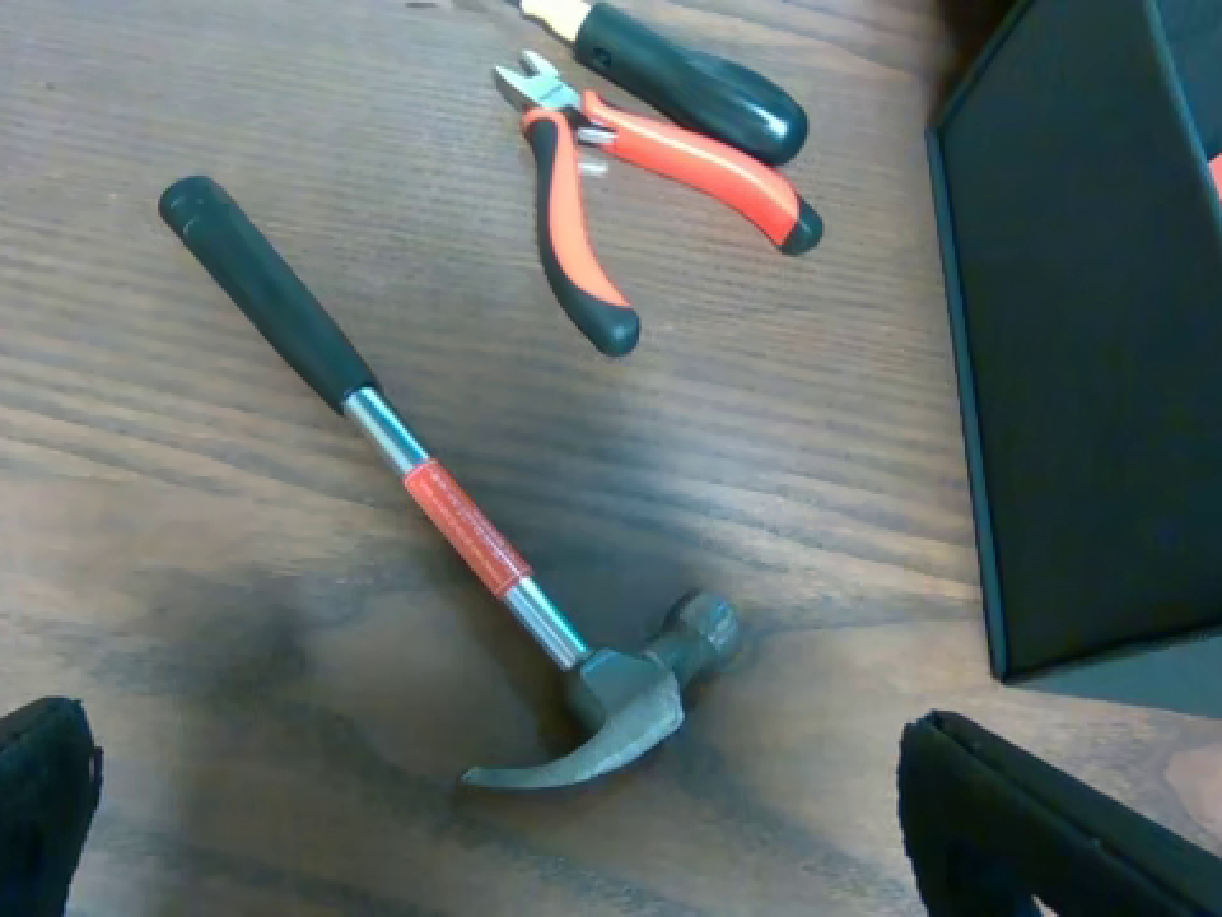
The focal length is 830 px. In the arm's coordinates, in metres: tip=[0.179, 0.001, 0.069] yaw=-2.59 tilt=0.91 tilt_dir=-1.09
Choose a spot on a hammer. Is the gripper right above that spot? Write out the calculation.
Hammer: at (625, 686)
Where the gripper would land: (461, 799)
Gap right in the image ≈ 0.031 m
Gap up in the image ≈ 0.021 m
Image right, in the arm's axes = (cos(yaw), sin(yaw)) = (cos(-2.59), sin(-2.59)) = (-0.852, -0.524)
Image up, in the arm's axes = (-sin(yaw), cos(yaw)) = (0.524, -0.852)
Move = gap right × image right + gap up × image up = 0.031 × (-0.852, -0.524) + 0.021 × (0.524, -0.852) = (-0.015, -0.034) m
Goal = tip + move = (0.179, 0.001) + (-0.015, -0.034) = (0.164, -0.033) m
Distance to move = √((-0.015)² + (-0.034)²) = 0.037 m
Lined up (within 0.02 m)? 0.037 ≥ 0.02, so no
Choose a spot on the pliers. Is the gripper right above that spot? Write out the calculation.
Pliers: at (574, 115)
Where the gripper would land: (461, 799)
Gap right in the image ≈ 0.028 m
Gap up in the image ≈ 0.186 m
Image right, in the arm's axes = (cos(yaw), sin(yaw)) = (cos(-2.59), sin(-2.59)) = (-0.852, -0.524)
Image up, in the arm's axes = (-sin(yaw), cos(yaw)) = (0.524, -0.852)
Move = gap right × image right + gap up × image up = 0.028 × (-0.852, -0.524) + 0.186 × (0.524, -0.852) = (0.074, -0.173) m
Goal = tip + move = (0.179, 0.001) + (0.074, -0.173) = (0.253, -0.172) m
Distance to move = √(0.074² + (-0.173)²) = 0.188 m
Lined up (within 0.02 m)? 0.188 ≥ 0.02, so no
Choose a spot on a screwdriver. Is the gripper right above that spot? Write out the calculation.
Screwdriver: at (703, 90)
Where the gripper would land: (461, 799)
Gap right in the image ≈ 0.065 m
Gap up in the image ≈ 0.194 m
Image right, in the arm's axes = (cos(yaw), sin(yaw)) = (cos(-2.59), sin(-2.59)) = (-0.852, -0.524)
Image up, in the arm's axes = (-sin(yaw), cos(yaw)) = (0.524, -0.852)
Move = gap right × image right + gap up × image up = 0.065 × (-0.852, -0.524) + 0.194 × (0.524, -0.852) = (0.046, -0.199) m
Goal = tip + move = (0.179, 0.001) + (0.046, -0.199) = (0.225, -0.198) m
Distance to move = √(0.046² + (-0.199)²) = 0.204 m
Lined up (within 0.02 m)? 0.204 ≥ 0.02, so no
